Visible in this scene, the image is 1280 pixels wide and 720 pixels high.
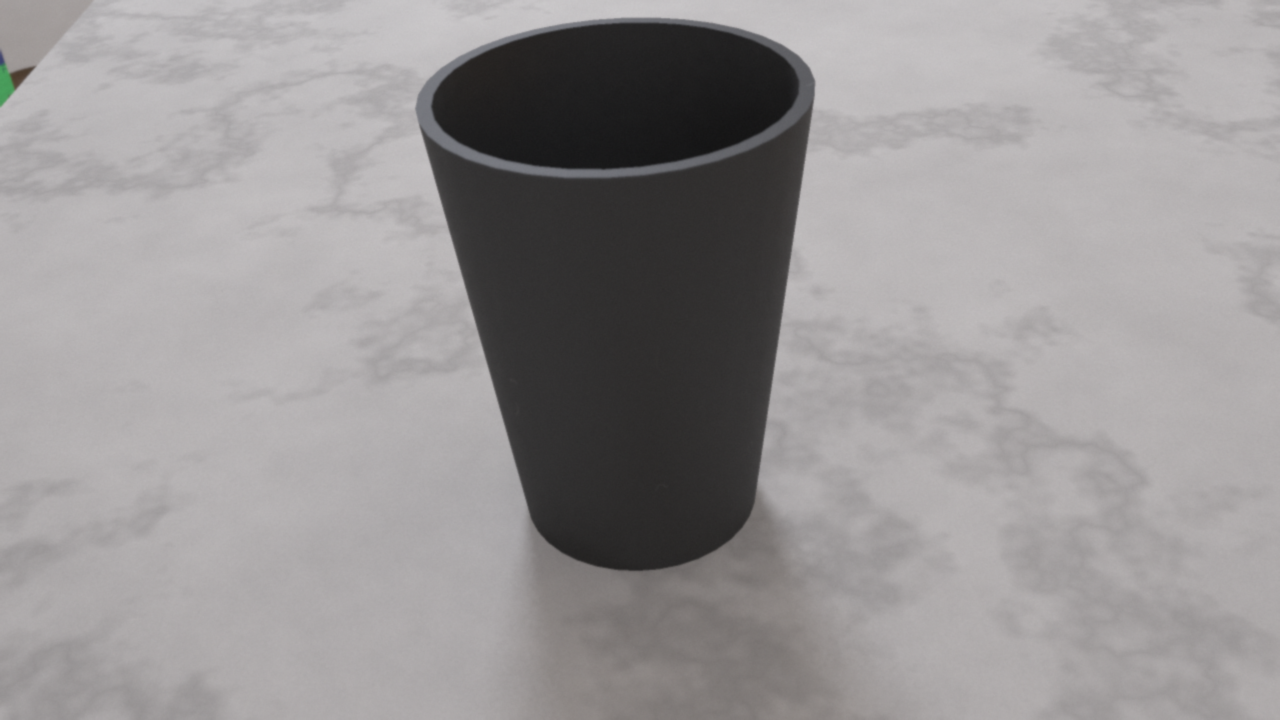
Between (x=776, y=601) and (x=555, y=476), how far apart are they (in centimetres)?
5.4

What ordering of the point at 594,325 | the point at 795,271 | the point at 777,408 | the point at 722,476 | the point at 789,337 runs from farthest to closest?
the point at 795,271 → the point at 789,337 → the point at 777,408 → the point at 722,476 → the point at 594,325

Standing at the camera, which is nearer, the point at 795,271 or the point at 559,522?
the point at 559,522

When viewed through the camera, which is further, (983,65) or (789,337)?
(983,65)

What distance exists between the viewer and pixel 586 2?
59.3 centimetres

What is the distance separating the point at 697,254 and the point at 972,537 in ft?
0.336

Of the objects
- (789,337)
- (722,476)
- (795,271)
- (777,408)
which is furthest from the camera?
(795,271)

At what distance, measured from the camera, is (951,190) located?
42.7 centimetres

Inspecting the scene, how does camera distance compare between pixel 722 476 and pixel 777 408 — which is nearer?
pixel 722 476

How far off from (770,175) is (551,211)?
4.0 cm

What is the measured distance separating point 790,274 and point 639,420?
0.466ft

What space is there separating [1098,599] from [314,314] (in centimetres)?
22.8

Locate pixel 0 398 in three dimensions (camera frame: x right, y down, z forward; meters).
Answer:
(-0.172, 0.010, 0.356)

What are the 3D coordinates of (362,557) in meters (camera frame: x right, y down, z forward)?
(-0.062, 0.044, 0.297)

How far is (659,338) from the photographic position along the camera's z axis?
0.246m

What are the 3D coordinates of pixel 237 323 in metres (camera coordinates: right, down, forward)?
(-0.116, -0.011, 0.382)

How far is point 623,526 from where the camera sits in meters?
0.279

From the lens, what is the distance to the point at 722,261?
0.240 m

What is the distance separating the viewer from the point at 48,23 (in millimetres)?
3270

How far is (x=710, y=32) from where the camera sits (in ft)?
0.911

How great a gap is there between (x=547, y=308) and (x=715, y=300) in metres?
0.031

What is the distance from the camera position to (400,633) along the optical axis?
0.277m

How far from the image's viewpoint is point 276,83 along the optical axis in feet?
1.745
